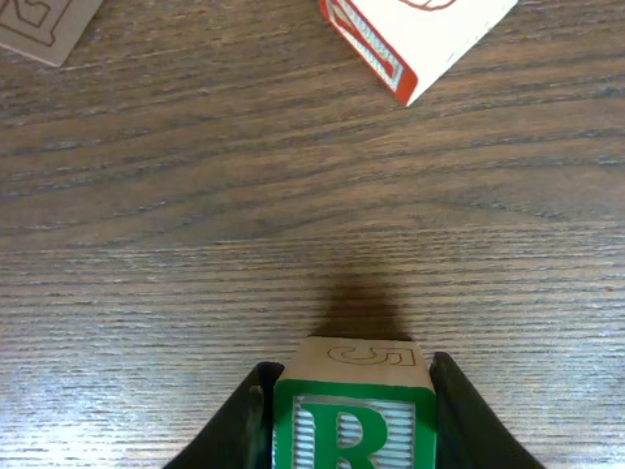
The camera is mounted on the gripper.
The distance between the lens and point x=139, y=448 is 12.2 centimeters.
Looking at point x=141, y=439 and point x=352, y=434, the camera sits closer to point x=352, y=434.
Point x=535, y=250 appears at a camera distance of 10.1 centimeters.
The estimated distance from point x=352, y=434 to point x=257, y=95 is 8.1 centimeters.
Relative to the camera, point x=257, y=95 sits at a depth of 10.8 centimeters.
From the viewpoint of this photo, point x=379, y=334 is 10.9 centimeters away.
